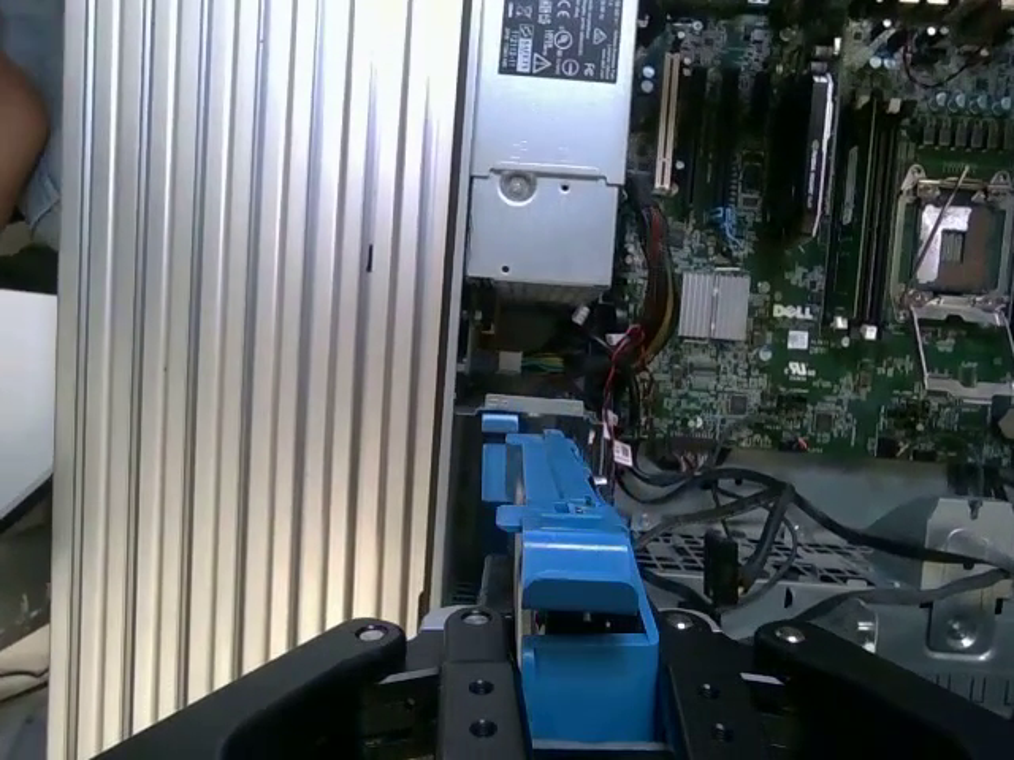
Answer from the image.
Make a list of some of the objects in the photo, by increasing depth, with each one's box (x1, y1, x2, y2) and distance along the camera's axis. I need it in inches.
- silver power supply: [467, 0, 637, 304]; 10.6 in
- black cable: [794, 568, 1009, 622]; 12.5 in
- black cable: [639, 565, 719, 621]; 13.4 in
- black cable: [621, 367, 642, 431]; 14.7 in
- green motherboard: [639, 14, 1014, 464]; 16.1 in
- black cable: [635, 491, 775, 551]; 16.6 in
- black cable: [626, 467, 700, 505]; 16.9 in

